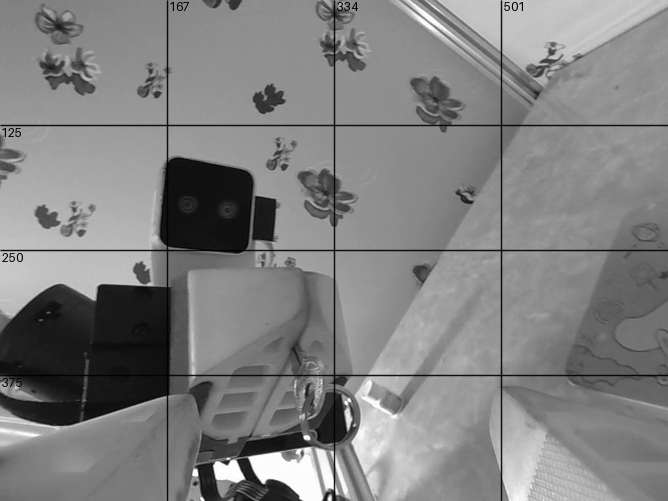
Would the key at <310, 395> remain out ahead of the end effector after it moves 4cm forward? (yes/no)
No
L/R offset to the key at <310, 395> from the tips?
Left by 0.9cm
